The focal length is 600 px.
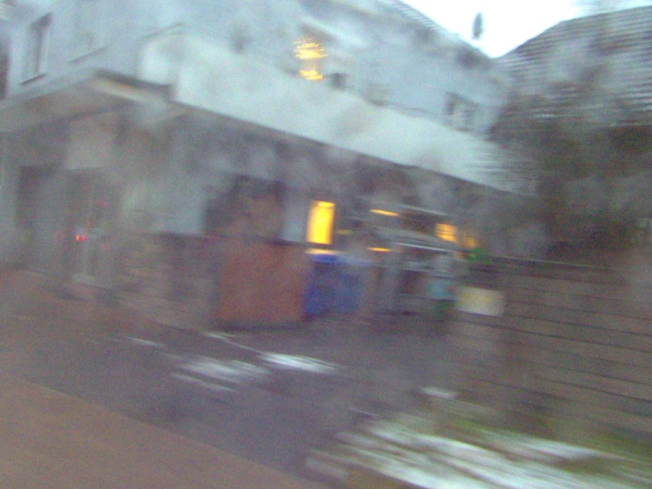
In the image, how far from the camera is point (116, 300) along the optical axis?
31.5ft

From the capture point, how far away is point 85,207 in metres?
11.2

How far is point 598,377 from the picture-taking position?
543 cm

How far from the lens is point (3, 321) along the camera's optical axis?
7.53 m

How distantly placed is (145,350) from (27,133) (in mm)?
7005

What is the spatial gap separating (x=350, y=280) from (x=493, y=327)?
19.6ft

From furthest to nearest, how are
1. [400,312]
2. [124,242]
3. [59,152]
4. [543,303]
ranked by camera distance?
[400,312]
[59,152]
[124,242]
[543,303]

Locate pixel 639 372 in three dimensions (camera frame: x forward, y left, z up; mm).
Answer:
(5270, -2669, -1053)

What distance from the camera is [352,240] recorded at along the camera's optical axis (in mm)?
13493

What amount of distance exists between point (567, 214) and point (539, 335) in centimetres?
115

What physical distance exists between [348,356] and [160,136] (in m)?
4.92

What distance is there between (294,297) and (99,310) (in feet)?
10.5

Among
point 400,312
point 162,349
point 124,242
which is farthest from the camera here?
point 400,312

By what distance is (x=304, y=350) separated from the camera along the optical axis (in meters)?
8.27

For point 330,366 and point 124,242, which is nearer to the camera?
point 330,366

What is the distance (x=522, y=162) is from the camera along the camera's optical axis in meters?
6.24

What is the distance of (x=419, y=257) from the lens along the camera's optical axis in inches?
552

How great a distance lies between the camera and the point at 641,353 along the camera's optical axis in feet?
17.4

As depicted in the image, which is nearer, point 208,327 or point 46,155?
point 208,327

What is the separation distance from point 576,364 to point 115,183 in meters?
7.40

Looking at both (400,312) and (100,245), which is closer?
(100,245)

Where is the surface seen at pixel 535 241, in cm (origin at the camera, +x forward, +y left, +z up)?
(635, -215, 2)

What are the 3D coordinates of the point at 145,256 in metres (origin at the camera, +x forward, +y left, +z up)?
(9.35, 2.89, -0.18)
